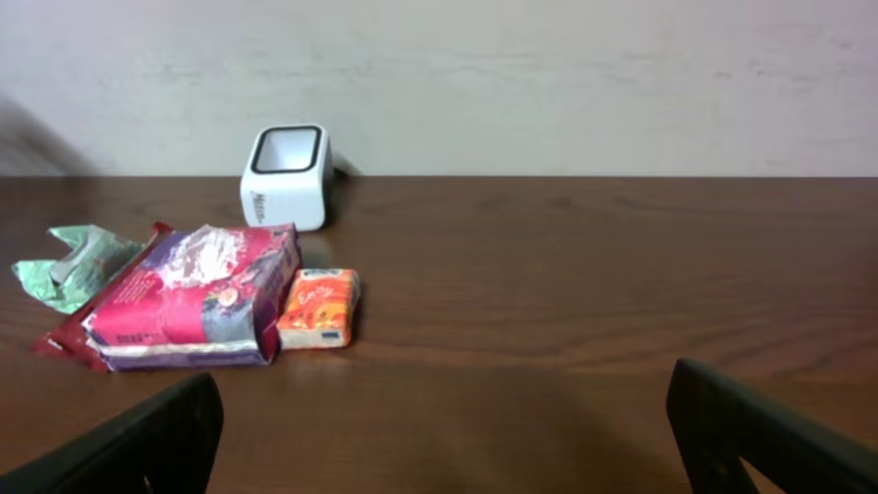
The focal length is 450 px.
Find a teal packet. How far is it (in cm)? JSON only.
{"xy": [62, 281], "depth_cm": 35.8}
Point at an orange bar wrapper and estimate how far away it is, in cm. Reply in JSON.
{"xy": [324, 294], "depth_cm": 34.4}
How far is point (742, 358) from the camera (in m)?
0.314
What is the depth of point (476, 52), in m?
0.523
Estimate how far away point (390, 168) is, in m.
0.613
